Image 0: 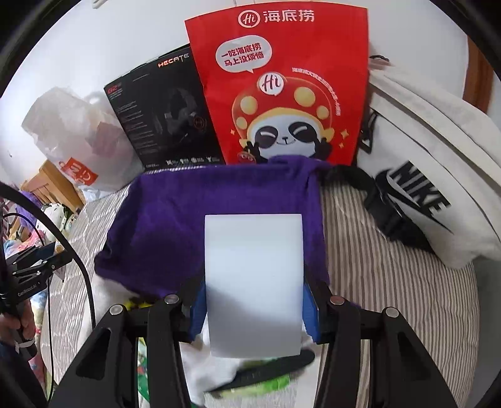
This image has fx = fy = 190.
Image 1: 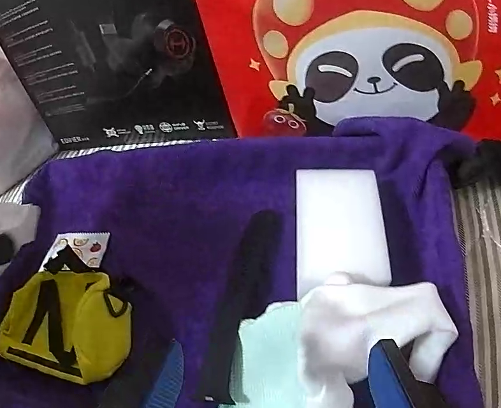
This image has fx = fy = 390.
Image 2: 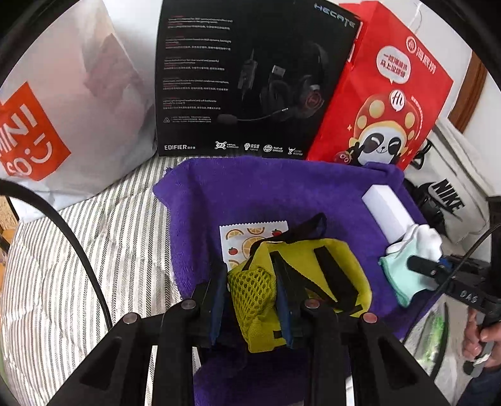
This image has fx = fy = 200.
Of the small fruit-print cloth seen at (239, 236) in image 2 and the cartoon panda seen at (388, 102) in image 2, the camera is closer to the small fruit-print cloth.
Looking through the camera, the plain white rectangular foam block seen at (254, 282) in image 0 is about 3.6 in away.
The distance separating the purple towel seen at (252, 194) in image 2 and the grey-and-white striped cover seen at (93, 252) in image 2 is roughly 6.7 in.
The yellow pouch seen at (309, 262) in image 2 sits 5.6 in from the camera.
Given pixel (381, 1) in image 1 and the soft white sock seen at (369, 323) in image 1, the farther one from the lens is pixel (381, 1) in image 1.
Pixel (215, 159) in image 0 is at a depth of 13.9 in.
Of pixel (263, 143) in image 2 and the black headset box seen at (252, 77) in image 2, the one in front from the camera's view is the black headset box seen at (252, 77) in image 2.
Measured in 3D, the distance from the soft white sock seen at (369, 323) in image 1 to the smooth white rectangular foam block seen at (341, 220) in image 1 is 3.0 in.
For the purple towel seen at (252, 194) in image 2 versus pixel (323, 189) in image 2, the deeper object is pixel (323, 189) in image 2.
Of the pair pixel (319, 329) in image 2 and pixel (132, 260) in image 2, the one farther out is pixel (132, 260) in image 2.
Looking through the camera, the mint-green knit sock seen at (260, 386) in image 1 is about 7.2 in away.
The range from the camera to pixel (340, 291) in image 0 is 7.9 in.
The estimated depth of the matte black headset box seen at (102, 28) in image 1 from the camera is 10.9 in.
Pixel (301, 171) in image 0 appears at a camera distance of 10.5 in.
